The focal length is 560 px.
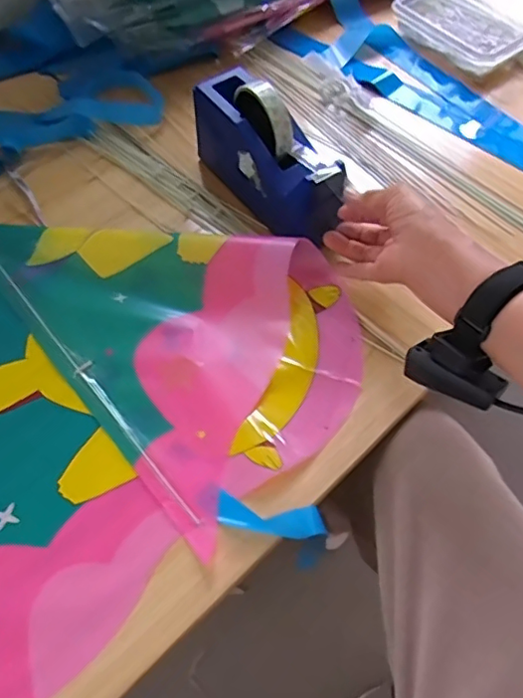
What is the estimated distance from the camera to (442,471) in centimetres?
49.5

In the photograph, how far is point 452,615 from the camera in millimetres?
431

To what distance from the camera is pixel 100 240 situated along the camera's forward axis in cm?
59.7

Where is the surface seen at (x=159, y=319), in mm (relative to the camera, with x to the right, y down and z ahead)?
(-102, -29, 561)

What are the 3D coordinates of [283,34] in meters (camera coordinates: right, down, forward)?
(0.032, -0.452, 0.804)

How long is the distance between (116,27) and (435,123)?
42.2 cm

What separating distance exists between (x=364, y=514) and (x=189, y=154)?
18.19 inches

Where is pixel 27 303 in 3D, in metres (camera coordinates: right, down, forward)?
(-0.240, -0.046, 0.574)

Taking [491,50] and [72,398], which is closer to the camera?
[72,398]

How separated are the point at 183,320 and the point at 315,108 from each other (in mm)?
361

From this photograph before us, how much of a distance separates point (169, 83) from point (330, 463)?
0.572 meters

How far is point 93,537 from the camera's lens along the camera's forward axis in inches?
18.25

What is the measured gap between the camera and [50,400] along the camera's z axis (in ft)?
1.730

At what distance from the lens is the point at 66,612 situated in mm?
435

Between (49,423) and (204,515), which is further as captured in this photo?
(49,423)

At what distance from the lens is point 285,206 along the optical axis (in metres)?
0.557

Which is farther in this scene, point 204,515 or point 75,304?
point 75,304

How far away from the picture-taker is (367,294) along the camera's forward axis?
0.567 m

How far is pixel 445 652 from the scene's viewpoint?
1.368 feet

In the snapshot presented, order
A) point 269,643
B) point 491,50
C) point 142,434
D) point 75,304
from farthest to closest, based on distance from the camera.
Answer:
point 269,643 → point 491,50 → point 75,304 → point 142,434

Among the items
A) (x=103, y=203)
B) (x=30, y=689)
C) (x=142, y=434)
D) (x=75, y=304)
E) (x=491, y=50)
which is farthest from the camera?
(x=491, y=50)

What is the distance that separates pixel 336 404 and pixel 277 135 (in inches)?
10.74

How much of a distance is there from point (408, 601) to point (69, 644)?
10.49 inches
